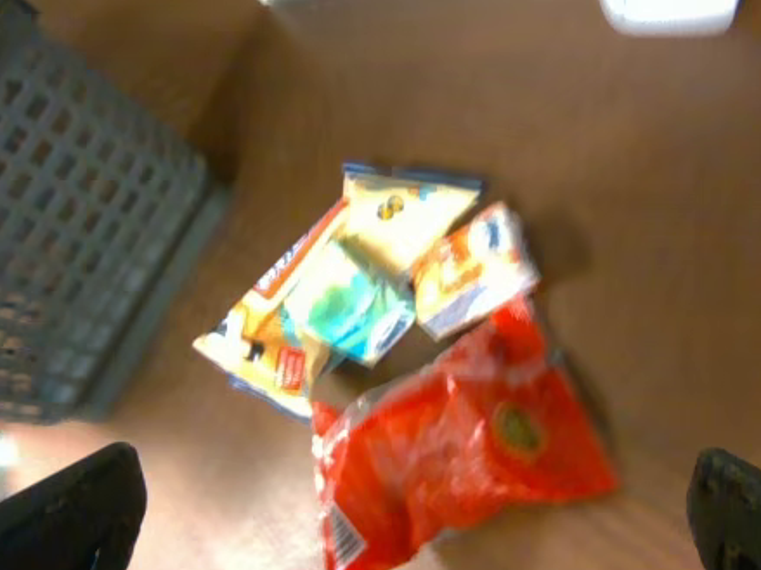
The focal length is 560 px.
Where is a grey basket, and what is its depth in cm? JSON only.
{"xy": [44, 210], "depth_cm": 54.3}
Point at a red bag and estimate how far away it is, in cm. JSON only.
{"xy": [467, 440], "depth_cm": 26.4}
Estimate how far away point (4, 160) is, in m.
0.511
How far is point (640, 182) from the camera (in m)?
0.318
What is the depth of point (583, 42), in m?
0.404
